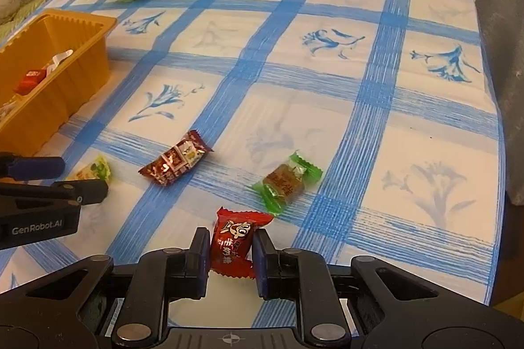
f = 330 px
1. Longest visible extent of the green wrapper at (291, 177)?
Roughly 1.5 in
2. For my depth test, please say which of the orange tray and the red snack packet at (235, 229) is the farther object.
The orange tray
3. Does the green wrapper at (291, 177) surpass 2 in in width?
No
4. How far into the scene is the green wrapper at (291, 177), counting from the camera?
Roughly 7.9 in
